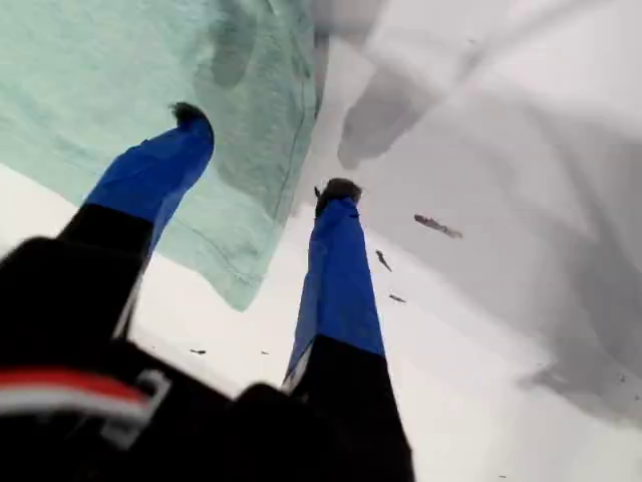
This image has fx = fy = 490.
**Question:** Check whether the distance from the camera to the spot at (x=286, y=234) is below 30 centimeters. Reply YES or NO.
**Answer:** YES

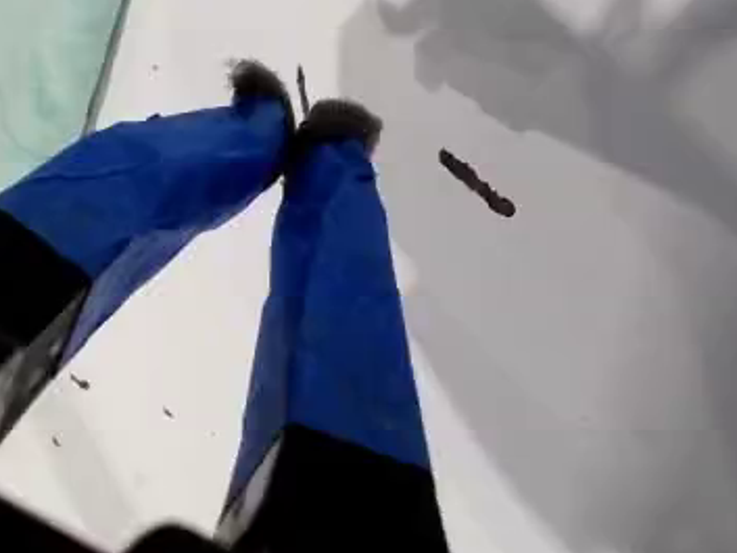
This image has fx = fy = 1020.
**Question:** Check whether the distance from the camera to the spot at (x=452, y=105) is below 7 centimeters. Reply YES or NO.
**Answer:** NO

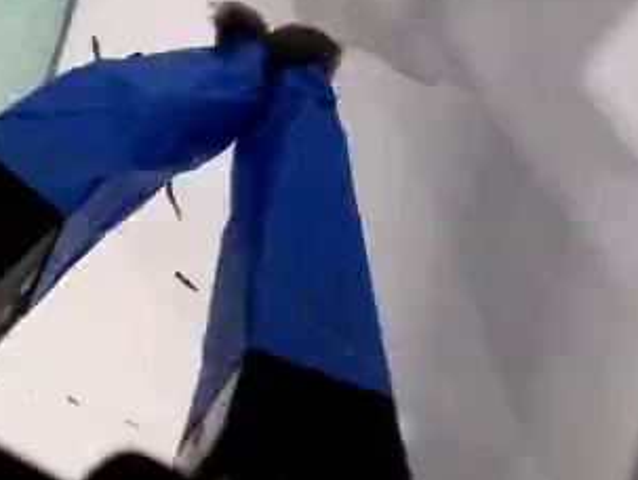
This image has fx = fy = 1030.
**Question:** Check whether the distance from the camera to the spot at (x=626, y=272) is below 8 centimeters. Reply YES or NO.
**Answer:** NO

